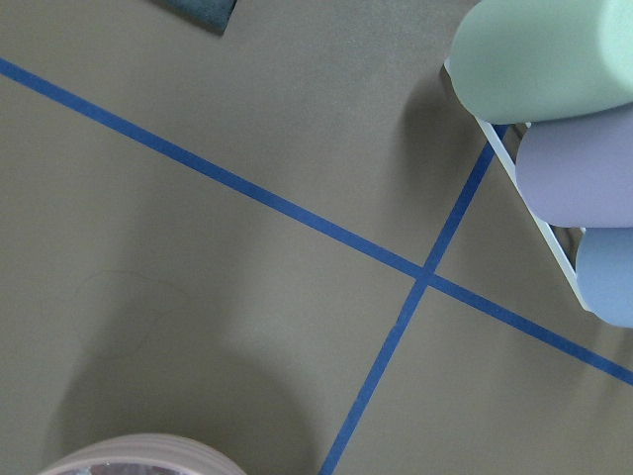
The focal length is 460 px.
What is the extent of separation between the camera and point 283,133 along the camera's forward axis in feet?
1.110

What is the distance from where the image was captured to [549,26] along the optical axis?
207 mm

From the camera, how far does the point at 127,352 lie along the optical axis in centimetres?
34.0

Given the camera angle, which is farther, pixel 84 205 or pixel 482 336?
pixel 482 336

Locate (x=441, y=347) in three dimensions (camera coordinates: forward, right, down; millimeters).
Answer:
(355, 96, 87)

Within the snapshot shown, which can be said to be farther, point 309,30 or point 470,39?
point 309,30

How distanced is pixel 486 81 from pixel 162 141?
8.73 inches

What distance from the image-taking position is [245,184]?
13.34 inches

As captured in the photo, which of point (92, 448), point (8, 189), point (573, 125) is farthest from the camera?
point (8, 189)

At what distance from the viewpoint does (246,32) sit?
0.332 metres

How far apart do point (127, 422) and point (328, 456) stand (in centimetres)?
15.6

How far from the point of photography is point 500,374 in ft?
1.180

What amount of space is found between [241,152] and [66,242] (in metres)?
0.143

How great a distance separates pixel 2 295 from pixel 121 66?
0.187 m

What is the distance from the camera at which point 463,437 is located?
0.361m

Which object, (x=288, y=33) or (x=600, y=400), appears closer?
(x=288, y=33)

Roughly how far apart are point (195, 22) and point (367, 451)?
0.348 metres

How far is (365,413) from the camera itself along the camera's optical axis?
1.164 ft

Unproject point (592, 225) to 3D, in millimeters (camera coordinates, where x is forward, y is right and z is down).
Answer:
(267, 161, -6)

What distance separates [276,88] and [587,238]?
0.234m

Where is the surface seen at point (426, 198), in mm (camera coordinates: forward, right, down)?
(348, 83, -29)

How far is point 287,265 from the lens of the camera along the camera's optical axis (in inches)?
13.55

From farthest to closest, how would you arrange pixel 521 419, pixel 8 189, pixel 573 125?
pixel 521 419
pixel 8 189
pixel 573 125
